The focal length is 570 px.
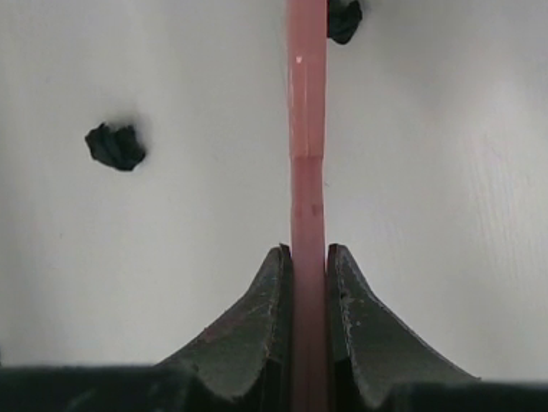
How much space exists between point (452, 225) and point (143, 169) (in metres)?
0.246

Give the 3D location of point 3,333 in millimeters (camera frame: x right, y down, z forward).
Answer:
(-281, 132, 621)

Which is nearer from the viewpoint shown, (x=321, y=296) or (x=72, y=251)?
(x=321, y=296)

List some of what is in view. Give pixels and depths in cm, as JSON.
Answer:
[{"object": "brush", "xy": [308, 90], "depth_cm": 14.4}]

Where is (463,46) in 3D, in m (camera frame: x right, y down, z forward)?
(0.109, -0.091, 0.310)

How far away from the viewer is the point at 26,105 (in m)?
0.501

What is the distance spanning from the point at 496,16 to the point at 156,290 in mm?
344

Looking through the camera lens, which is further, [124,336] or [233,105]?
[124,336]

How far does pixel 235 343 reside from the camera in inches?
3.43

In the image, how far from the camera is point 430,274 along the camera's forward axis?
0.364m

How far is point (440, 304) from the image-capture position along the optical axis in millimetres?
366

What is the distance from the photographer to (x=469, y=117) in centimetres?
32.1

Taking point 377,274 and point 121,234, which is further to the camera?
point 121,234

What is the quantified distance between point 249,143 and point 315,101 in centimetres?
25.7

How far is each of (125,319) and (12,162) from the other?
176 mm

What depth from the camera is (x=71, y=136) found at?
1.595ft

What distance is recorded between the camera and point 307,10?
0.139 m

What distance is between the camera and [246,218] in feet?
1.386
